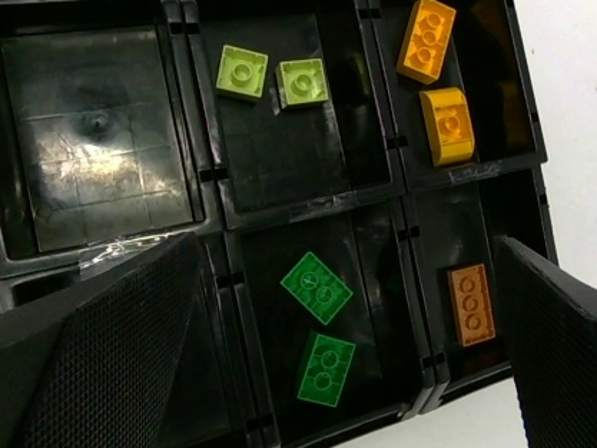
Input: If someone pokes the right side of the green lego at <319, 291> from the camera's perspective, does it slide closer or farther with respect to the orange brick at <473, 309>?
A: closer
B: farther
Output: B
Input: If a robot asked for the leftmost of the green lego at <319, 291> and the orange brick at <473, 309> picked the green lego at <319, 291>, did it make a mistake?
A: no
B: yes
Output: A
